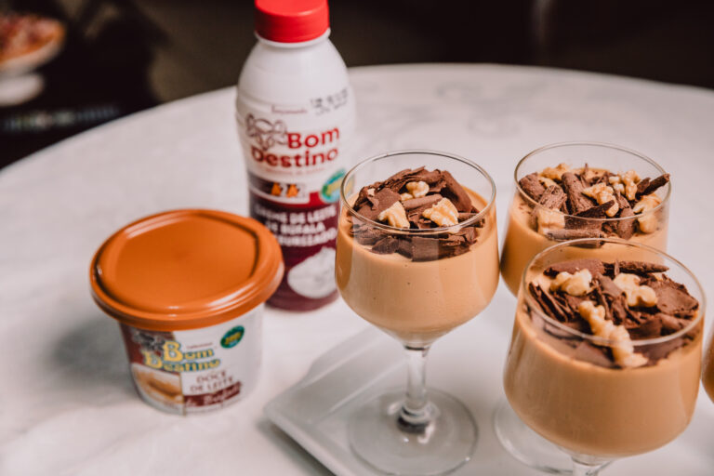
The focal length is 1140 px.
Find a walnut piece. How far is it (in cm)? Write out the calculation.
Position in the image: (612, 335)
Endpoints: (581, 302), (640, 366)
Size in the image = sqrt((640 - 581)^2 + (366 - 302)^2) = 87 px
Actual size: about 3.6 cm
Distance from the camera = focal length * actual size / size in the image = 1140 * 3.6 / 87 = 47.2 cm
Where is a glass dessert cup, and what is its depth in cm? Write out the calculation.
Position in the image: (547, 237)
Endpoints: (516, 457), (600, 145)
Size in the image = sqrt((600 - 516)^2 + (457 - 145)^2) = 323 px
Actual size: about 16.6 cm
Distance from the camera = focal length * actual size / size in the image = 1140 * 16.6 / 323 = 58.6 cm
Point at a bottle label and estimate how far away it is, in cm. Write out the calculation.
Position in the image: (297, 185)
Endpoints: (294, 105), (305, 310)
Size in the image = sqrt((305 - 294)^2 + (310 - 105)^2) = 205 px
Actual size: about 11.8 cm
Distance from the camera = focal length * actual size / size in the image = 1140 * 11.8 / 205 = 65.6 cm
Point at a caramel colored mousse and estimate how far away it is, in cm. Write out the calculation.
Position in the image: (604, 360)
Endpoints: (591, 259), (619, 456)
Size in the image = sqrt((619 - 591)^2 + (456 - 259)^2) = 199 px
Actual size: about 8.5 cm
Distance from the camera = focal length * actual size / size in the image = 1140 * 8.5 / 199 = 48.7 cm
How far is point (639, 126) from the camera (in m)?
0.86
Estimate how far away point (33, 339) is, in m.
0.67
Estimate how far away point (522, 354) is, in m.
0.51
